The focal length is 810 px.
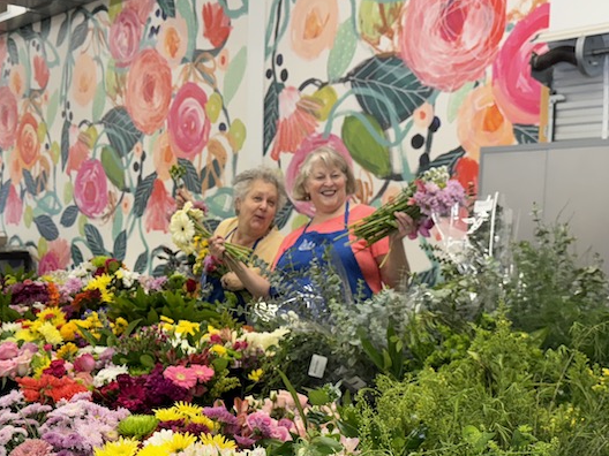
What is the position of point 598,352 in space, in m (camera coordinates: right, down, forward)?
(0.49, 0.21, 1.40)

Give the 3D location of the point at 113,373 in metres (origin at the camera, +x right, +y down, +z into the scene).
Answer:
(-0.35, 0.26, 1.43)

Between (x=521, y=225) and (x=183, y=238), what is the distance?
1.77 metres

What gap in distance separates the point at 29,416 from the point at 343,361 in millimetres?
619

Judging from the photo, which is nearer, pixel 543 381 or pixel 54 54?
pixel 543 381

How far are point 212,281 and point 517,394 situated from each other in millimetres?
2165

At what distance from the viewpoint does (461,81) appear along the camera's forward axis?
426cm

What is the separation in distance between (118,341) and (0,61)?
7.18 m

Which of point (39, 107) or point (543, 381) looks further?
point (39, 107)

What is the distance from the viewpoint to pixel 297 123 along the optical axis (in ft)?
16.6

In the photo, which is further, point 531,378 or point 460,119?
point 460,119

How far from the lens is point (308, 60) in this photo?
5015 millimetres

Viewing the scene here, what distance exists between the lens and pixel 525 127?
403 cm

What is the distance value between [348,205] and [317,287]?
152 cm

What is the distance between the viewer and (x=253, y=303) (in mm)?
2027

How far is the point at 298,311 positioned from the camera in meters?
1.81

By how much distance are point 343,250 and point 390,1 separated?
217 cm

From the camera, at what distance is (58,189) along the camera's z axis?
292 inches

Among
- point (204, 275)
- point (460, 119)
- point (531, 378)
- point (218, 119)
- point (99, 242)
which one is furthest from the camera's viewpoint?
point (99, 242)

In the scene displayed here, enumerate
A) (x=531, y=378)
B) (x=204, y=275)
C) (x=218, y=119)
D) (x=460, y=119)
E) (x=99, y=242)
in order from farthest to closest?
(x=99, y=242) > (x=218, y=119) > (x=460, y=119) > (x=204, y=275) > (x=531, y=378)

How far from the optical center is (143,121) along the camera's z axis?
6.39 m

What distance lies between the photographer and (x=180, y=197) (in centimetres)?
299

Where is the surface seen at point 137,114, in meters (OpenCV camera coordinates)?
(-1.33, -0.90, 6.45)
